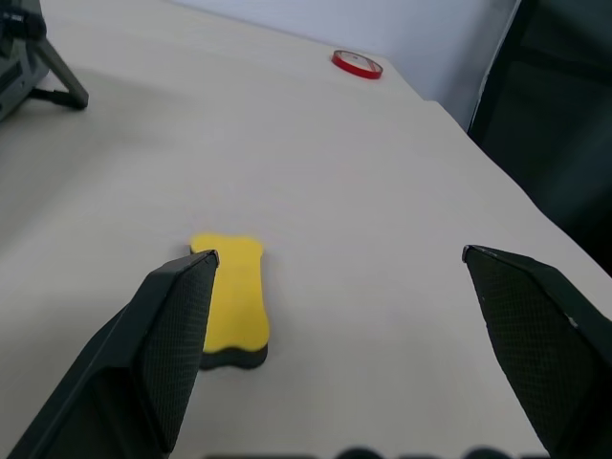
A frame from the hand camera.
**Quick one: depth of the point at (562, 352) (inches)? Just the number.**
2.6

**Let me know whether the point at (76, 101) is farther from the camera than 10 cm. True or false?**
true

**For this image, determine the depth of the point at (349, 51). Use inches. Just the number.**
30.8

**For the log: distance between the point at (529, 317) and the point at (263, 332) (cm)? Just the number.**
11.4

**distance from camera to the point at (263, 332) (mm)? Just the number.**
167

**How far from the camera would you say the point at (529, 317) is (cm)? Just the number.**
7.6

